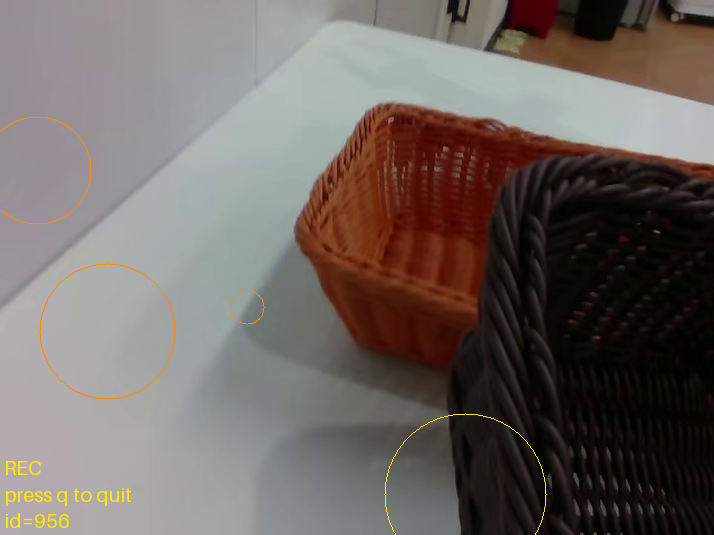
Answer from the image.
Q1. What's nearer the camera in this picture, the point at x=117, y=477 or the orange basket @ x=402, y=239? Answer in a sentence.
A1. Between the point at x=117, y=477 and the orange basket @ x=402, y=239, the one closer to the camera is the point at x=117, y=477.

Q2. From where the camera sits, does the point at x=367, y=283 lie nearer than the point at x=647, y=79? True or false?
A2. true

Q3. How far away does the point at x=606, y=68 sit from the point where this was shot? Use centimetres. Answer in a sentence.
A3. The image puts the point at x=606, y=68 at a depth of 253.2 cm.

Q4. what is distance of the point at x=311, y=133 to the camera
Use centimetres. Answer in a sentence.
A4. From the viewpoint of this photo, the point at x=311, y=133 is 63.0 cm away.

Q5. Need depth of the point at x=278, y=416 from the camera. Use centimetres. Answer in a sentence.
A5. Looking through the camera, the point at x=278, y=416 is about 38.9 cm away.

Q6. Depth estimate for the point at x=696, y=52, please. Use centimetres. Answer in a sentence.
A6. The camera depth at the point at x=696, y=52 is 271.7 cm.

